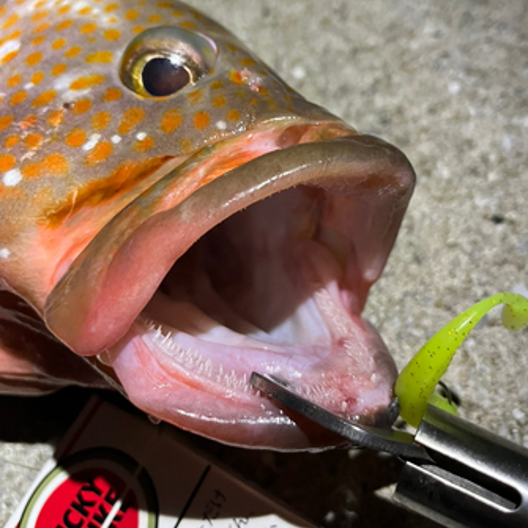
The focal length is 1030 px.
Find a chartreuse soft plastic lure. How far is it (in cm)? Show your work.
Location: (445, 352)
Endpoints: (399, 404), (514, 293)
Span in pixels = sqrt((514 - 399)**2 + (404 - 293)**2) = 160 px
Real span ~ 2.8 cm
Distance from the camera = focal length * real span / span in pixels = 1030 * 2.8 / 160 = 18.0 cm
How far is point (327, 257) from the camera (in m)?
0.20
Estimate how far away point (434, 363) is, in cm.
18.0
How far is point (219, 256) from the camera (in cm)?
20.6
